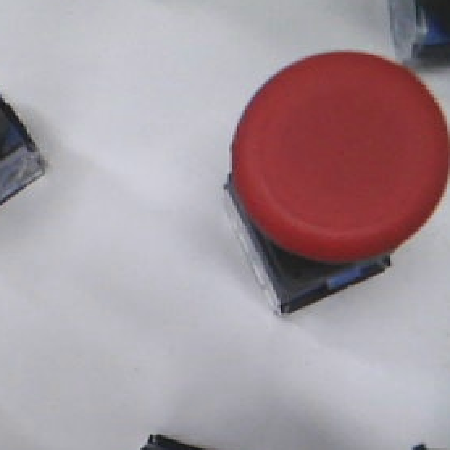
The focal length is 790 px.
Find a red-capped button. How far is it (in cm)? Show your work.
Pixel: (342, 150)
Endpoints: (341, 52), (341, 262)
Size in the image = 262 − 52 = 210 px
Real size ≈ 3.8 cm
Distance = focal length × real size / size in the image = 790 × 3.8 / 210 = 14.3 cm
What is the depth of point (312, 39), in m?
0.22
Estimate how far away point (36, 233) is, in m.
0.22
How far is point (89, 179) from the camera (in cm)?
22.2
